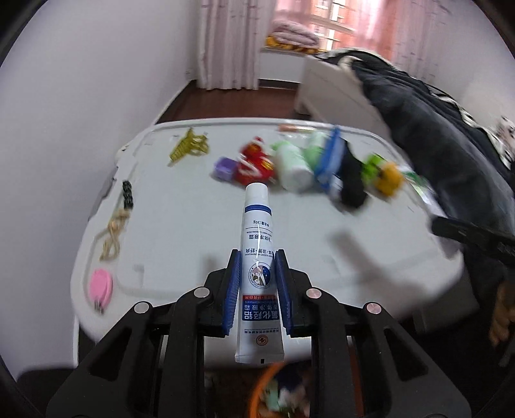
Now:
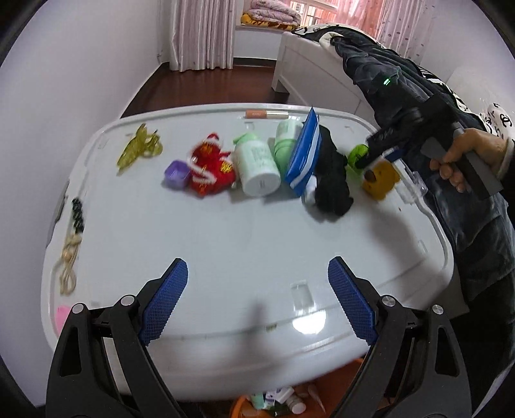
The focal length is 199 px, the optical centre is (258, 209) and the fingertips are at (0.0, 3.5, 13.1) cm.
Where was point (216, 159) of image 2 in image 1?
[260, 157]
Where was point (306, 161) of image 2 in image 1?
[332, 164]
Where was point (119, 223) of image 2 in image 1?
[169, 204]
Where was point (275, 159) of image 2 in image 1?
[307, 161]
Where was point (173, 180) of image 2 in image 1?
[222, 172]
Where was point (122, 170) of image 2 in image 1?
[173, 162]
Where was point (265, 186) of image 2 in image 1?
[300, 182]
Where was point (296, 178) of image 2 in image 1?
[324, 177]
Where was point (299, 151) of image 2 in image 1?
[326, 156]
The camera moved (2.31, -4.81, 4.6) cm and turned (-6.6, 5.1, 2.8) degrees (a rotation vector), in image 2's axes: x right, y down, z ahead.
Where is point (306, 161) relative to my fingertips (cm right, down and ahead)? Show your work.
Same point in image 1: (332, 164)
Lens distortion: too large to triangulate
Estimated depth ≈ 22.8 cm
Right of the camera ≈ 5.7 cm
Down from the camera ≈ -5.7 cm
Offset = (right, down, depth) − fingertips = (5.7, -5.7, 22.8) − (0.0, 3.5, 13.1) = (5.7, -9.2, 9.7) cm
Would the fingertips close on that exact spot? no
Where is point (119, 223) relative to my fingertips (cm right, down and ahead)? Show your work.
Same point in image 1: (169, 204)
Lens distortion: too large to triangulate
Estimated depth ≈ 20.0 cm
Right of the camera ≈ -17.1 cm
Down from the camera ≈ 1.8 cm
Offset = (right, down, depth) − fingertips = (-17.1, 1.8, 20.0) − (0.0, 3.5, 13.1) = (-17.1, -1.7, 6.9) cm
Would the fingertips close on that exact spot? no
